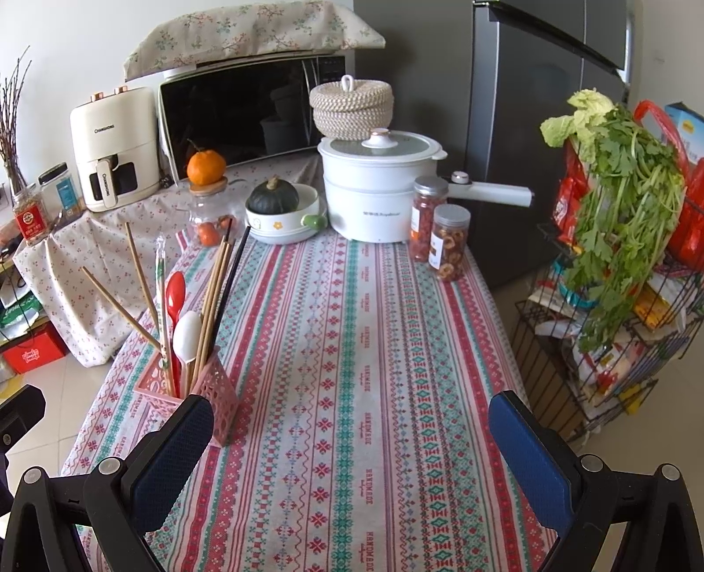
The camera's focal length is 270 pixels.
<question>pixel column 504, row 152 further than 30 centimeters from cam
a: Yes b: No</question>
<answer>a</answer>
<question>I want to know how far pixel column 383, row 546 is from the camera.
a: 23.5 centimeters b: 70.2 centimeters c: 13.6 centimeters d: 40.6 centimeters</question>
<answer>a</answer>
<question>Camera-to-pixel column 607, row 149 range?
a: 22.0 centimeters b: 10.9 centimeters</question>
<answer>a</answer>
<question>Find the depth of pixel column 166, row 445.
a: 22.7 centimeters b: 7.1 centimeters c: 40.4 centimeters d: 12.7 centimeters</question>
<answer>b</answer>
